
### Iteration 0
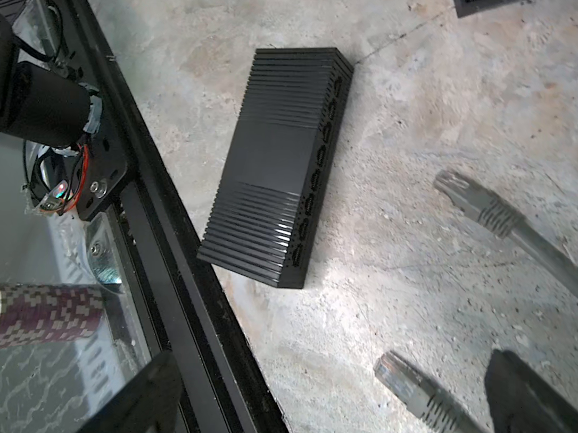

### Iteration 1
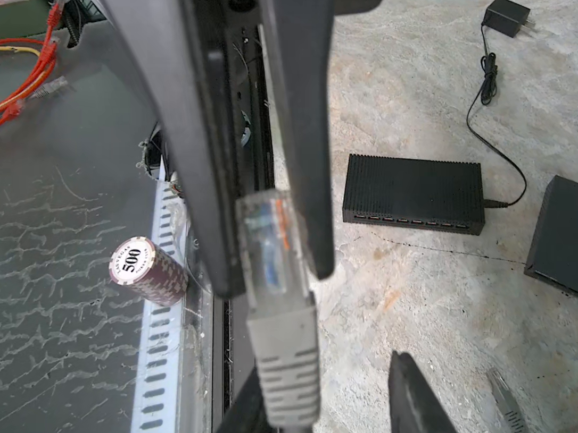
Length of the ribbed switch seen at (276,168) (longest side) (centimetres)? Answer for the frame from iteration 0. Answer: 13.9 centimeters.
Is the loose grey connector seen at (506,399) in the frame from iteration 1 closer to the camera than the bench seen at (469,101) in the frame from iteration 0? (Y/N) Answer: N.
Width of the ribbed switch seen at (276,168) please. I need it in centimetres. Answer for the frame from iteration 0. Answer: 7.0 centimeters.
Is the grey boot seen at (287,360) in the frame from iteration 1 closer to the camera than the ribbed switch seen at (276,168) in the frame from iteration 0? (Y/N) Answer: Y.
